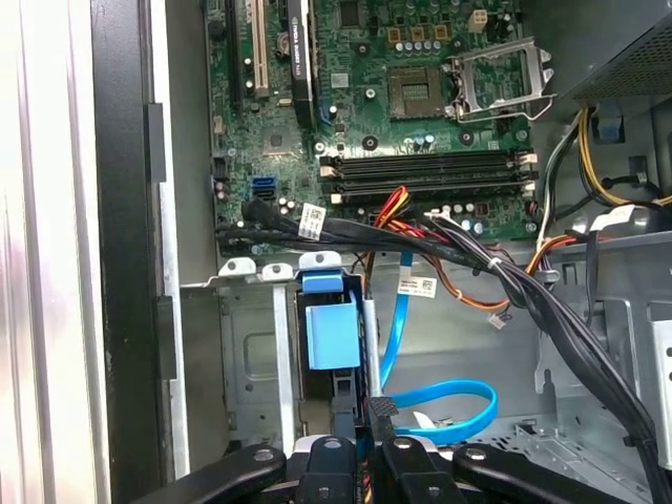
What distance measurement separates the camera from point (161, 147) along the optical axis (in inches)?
6.40

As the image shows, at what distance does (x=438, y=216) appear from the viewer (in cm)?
28.6

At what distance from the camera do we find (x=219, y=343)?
0.32m

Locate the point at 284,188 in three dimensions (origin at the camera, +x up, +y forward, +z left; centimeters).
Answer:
(5.1, 31.3, 3.7)

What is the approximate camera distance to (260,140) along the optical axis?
316 millimetres

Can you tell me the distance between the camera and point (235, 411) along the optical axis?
0.32 m

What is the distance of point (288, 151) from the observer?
31.5 centimetres

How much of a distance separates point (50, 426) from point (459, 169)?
0.37 m

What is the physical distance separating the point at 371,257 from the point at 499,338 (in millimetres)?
140

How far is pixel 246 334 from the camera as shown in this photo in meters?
0.32

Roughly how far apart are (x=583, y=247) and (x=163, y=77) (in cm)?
25.0

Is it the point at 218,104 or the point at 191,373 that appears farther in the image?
the point at 218,104

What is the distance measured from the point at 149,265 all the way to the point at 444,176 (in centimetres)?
22.8

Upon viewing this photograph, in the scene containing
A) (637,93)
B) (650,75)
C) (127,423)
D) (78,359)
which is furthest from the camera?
(78,359)

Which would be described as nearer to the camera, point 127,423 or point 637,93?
point 127,423

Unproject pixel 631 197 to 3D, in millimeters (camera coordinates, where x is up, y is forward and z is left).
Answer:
(46, 326, -236)

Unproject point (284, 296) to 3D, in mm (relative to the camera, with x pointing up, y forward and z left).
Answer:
(-17, 174, 21)

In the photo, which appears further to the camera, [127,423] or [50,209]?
[50,209]

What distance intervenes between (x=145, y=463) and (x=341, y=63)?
293 millimetres

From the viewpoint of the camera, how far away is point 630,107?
31.6 centimetres

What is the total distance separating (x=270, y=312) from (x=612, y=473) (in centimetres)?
24.6

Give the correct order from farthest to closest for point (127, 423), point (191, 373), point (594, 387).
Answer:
point (191, 373) > point (594, 387) > point (127, 423)

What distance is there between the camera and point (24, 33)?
332 mm
